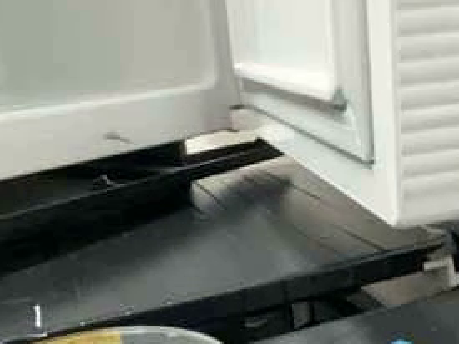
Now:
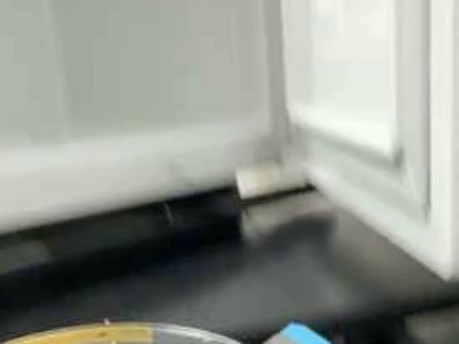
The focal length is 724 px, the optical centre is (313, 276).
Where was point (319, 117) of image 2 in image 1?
[262, 67]
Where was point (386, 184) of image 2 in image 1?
[331, 135]
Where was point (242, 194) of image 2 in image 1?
[189, 150]
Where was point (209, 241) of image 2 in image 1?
[154, 203]
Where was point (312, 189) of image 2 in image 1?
[262, 142]
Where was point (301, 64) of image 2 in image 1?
[243, 8]
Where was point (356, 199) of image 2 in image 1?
[305, 153]
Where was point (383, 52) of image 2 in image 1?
out of view
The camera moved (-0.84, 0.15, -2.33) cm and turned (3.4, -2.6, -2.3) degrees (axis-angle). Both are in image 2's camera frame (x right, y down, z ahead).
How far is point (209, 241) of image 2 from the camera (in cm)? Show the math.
Match in image 1: (154, 203)
Lens distortion: small
Corrected for the turn = (154, 203) rotated by (-3.4, 2.6, 2.3) degrees = (191, 241)
Shift in x = 191 - 209 = -18 px
Pixels from centre = 191 - 313 = -122 px
Depth = (focal length * move right - pixels from centre * move ahead) / shift = (724 * (-0.84) - (-122) * (-2.33)) / (-18) = (-608.16 - 284.26) / (-18) = -892.42 / (-18) = 49.6 cm
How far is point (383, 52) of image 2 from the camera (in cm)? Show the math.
Match in image 1: out of view, so can't triangulate
Estimated depth ≈ 32.9 cm
